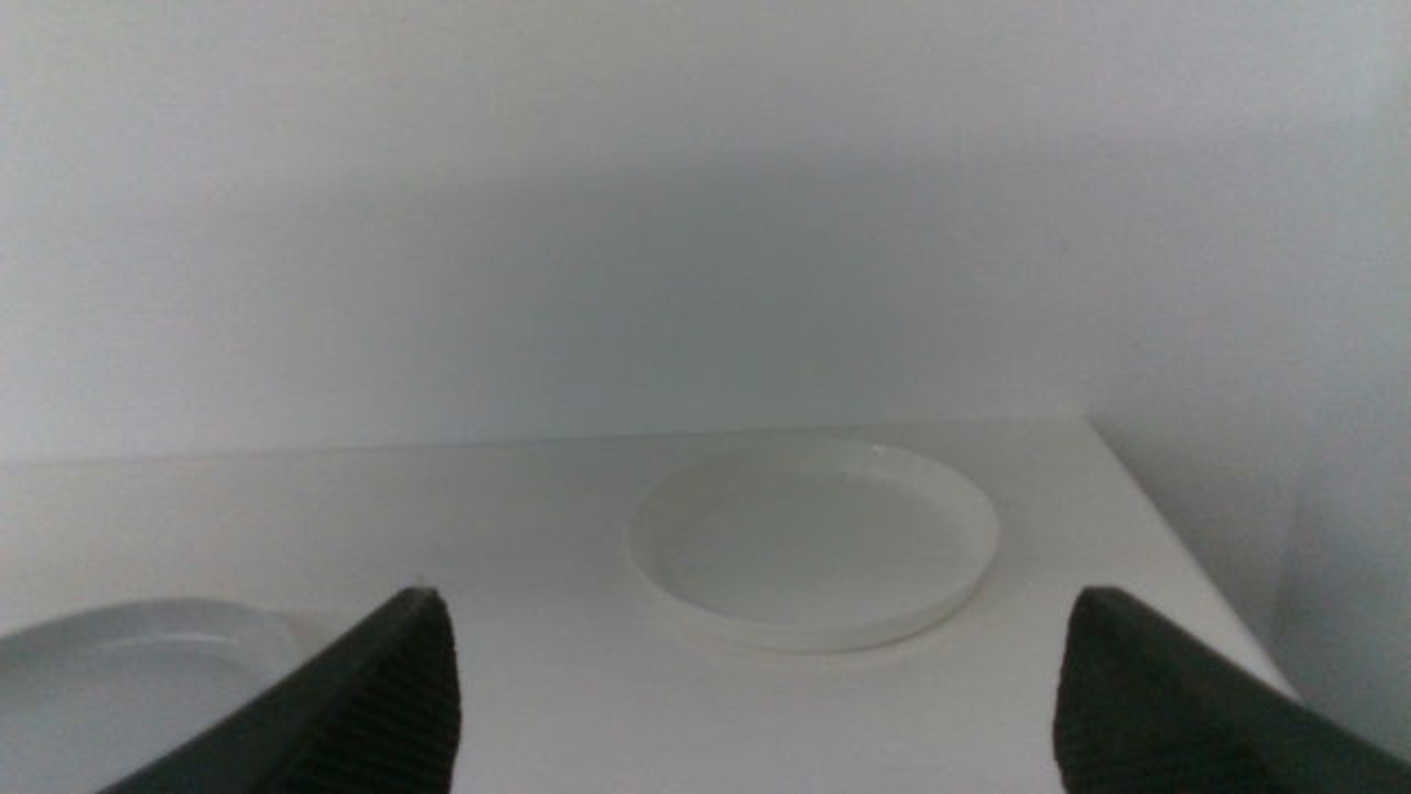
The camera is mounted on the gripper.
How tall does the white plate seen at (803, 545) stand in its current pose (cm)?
1.8 centimeters.
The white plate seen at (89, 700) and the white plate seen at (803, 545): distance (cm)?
33.3 centimeters.
